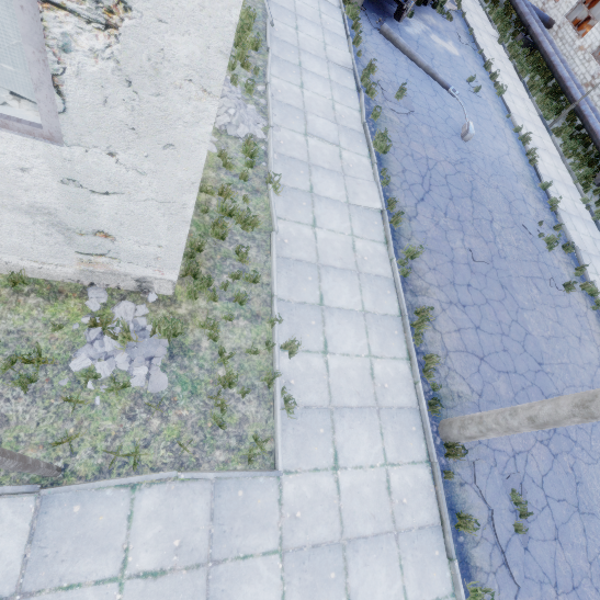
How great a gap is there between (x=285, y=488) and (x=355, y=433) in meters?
1.56

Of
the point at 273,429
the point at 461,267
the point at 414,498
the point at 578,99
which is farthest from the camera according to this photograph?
the point at 578,99

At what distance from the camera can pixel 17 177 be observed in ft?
11.9

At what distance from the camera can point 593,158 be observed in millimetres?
17854

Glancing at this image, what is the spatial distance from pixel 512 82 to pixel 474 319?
56.7ft

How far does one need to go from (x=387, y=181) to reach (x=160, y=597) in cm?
963

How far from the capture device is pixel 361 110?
1095cm

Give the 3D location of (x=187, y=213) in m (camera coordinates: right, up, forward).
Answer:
(-1.32, 1.01, 4.19)

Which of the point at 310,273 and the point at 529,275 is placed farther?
the point at 529,275

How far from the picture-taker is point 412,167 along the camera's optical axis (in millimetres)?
10825

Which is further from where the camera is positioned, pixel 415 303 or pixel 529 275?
pixel 529 275

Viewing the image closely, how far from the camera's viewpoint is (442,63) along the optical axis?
15696mm

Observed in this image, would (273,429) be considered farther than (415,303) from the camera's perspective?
No

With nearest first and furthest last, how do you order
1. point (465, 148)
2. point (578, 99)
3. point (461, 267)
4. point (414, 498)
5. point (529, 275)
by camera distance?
point (414, 498)
point (461, 267)
point (529, 275)
point (465, 148)
point (578, 99)

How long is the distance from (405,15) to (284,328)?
16521 mm

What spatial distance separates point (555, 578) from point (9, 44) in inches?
444

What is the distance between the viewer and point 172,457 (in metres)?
4.93

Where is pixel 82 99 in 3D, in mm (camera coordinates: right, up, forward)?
(-1749, 1620, 2936)

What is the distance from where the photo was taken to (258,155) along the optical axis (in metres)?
8.28

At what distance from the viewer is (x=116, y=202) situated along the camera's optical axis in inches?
157

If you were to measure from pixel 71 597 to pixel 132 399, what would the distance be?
86.3 inches

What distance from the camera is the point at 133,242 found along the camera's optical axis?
465 centimetres

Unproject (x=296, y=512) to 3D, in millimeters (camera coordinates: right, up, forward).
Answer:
(-40, -3198, 5229)
